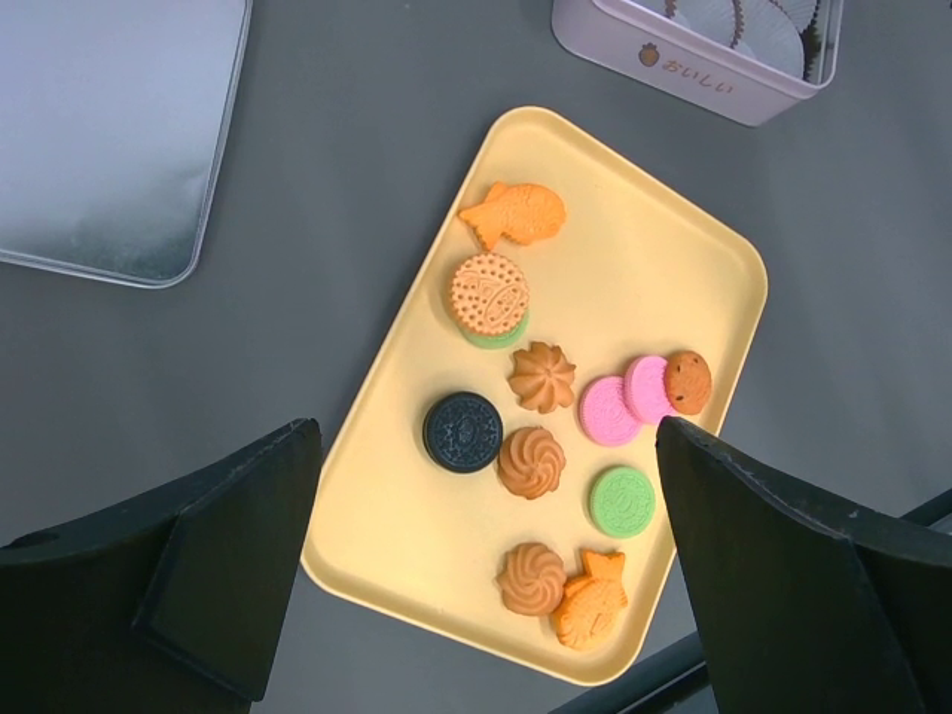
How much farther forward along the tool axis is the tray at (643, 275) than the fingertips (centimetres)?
Approx. 20.5 cm.
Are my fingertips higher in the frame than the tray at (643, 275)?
No.
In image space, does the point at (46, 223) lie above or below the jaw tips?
Above.
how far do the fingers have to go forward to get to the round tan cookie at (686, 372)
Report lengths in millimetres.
Approx. 151 mm.
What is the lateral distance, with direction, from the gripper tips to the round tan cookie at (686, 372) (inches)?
5.0 in to the right.
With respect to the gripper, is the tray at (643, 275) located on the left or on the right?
Right.
